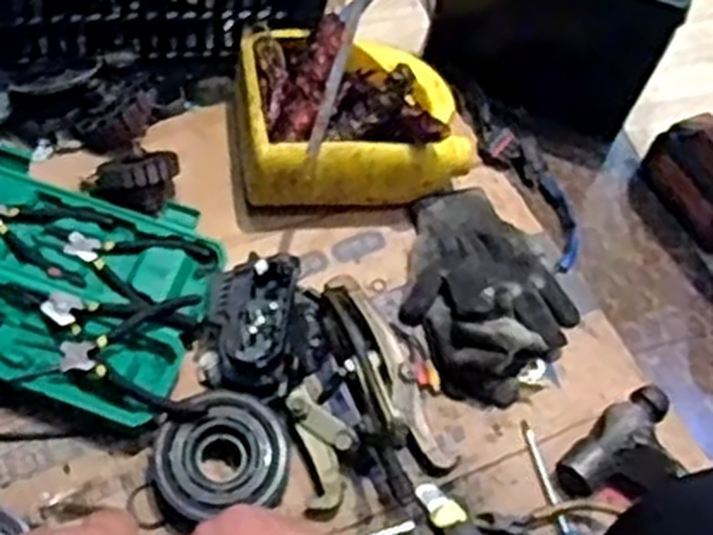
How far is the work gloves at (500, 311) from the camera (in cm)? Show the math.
Edges: (413, 205), (524, 369)
Physical size ~ 18.5 cm
Size in pixels = sqrt((524 - 413)**2 + (369 - 205)**2) = 198 px
Focal length ~ 990 px
Depth = focal length * physical size / size in pixels = 990 * 18.5 / 198 = 92.5 cm
